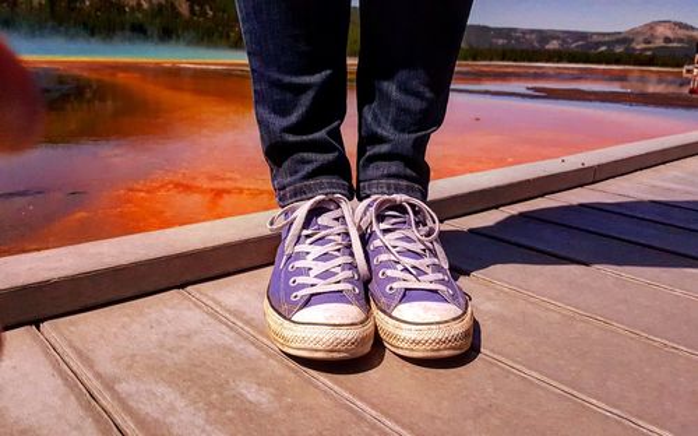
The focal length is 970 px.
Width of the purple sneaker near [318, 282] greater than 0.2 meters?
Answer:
no
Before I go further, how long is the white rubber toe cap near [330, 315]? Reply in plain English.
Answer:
My estimate is 0.074 meters.
